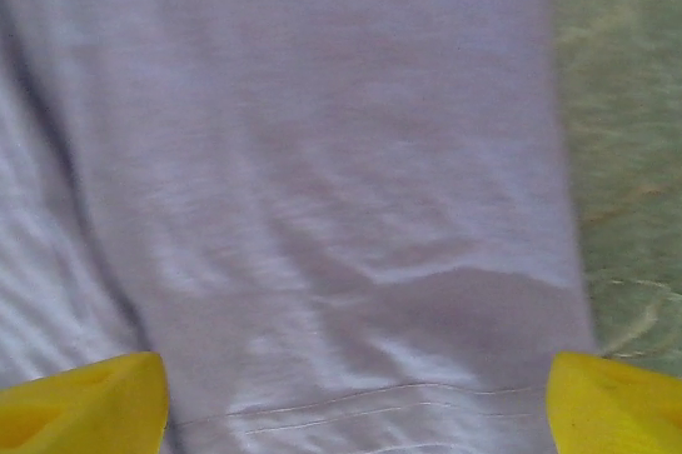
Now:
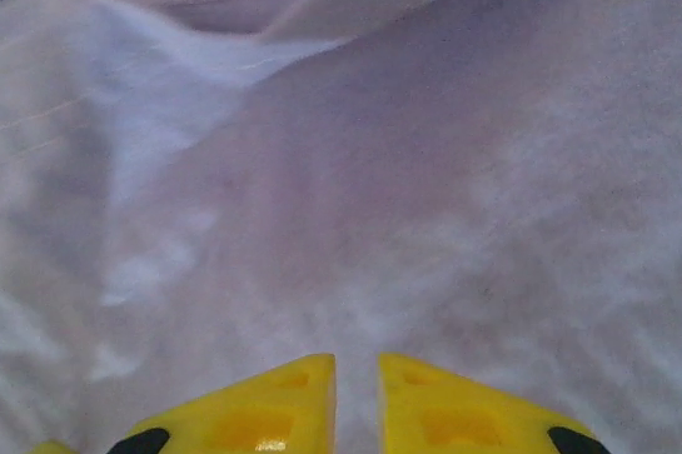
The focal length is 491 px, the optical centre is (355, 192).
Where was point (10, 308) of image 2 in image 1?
out of view
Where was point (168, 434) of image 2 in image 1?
on the gripper
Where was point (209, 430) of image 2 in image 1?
on the gripper
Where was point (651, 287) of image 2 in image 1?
out of view
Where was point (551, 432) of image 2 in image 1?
on the gripper
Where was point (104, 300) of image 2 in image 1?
out of view
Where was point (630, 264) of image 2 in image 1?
out of view
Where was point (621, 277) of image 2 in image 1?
out of view
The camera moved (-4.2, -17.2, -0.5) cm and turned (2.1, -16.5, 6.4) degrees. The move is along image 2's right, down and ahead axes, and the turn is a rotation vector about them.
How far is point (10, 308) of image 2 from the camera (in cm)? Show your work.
Same point in image 1: out of view, so can't triangulate
Depth by eye ≈ 18.7 cm
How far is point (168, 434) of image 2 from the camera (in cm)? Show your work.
Same point in image 1: it moves with the camera, so can't triangulate
Depth by eye ≈ 6.2 cm
